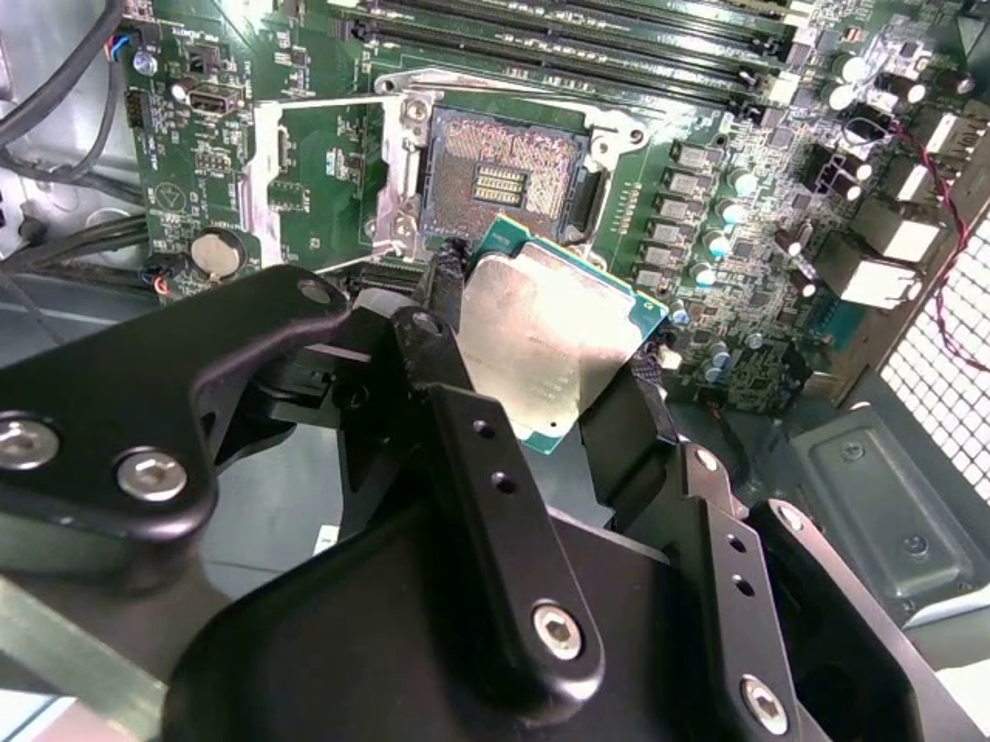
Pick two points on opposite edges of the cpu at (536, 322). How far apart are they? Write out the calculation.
Real size ~ 4.2 cm
Edge pixels: (473, 267), (605, 383)
Size in the image = sqrt((605 - 473)**2 + (383 - 267)**2) = 176 px
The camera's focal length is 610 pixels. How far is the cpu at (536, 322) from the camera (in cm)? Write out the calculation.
Distance from the camera = focal length * real size / size in the image = 610 * 4.2 / 176 = 14.6 cm
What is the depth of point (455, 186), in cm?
24.0
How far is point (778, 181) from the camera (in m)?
0.239
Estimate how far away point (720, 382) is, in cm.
29.6
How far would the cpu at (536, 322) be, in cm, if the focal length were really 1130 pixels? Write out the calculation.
Distance from the camera = focal length * real size / size in the image = 1130 * 4.2 / 176 = 27.0 cm
